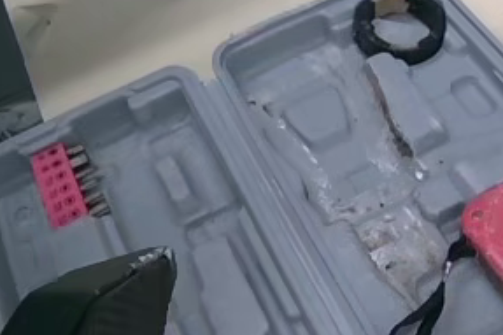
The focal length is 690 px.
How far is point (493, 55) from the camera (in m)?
0.319
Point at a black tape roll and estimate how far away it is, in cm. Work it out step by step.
Location: (402, 0)
Endpoints: (355, 20), (444, 31)
Apparent size = sqrt((444 - 355)^2 + (31 - 20)^2) = 90 px
Actual size ≈ 4.4 cm
Depth = focal length * actual size / apparent size = 690 * 4.4 / 90 = 33.7 cm
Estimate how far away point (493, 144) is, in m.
0.298
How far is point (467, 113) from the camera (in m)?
0.310
